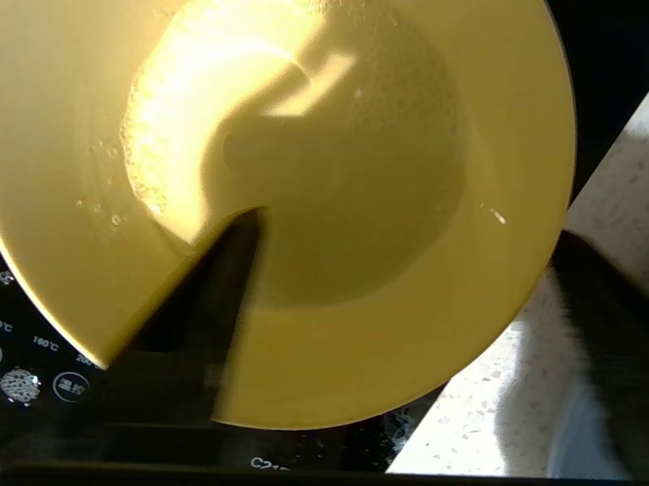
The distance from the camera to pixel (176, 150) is 14 cm.
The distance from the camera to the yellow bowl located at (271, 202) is 14 cm.
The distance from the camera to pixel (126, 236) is 14 cm.
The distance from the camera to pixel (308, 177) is 14 cm.
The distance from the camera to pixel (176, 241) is 14 cm.
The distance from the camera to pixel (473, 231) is 13 cm.
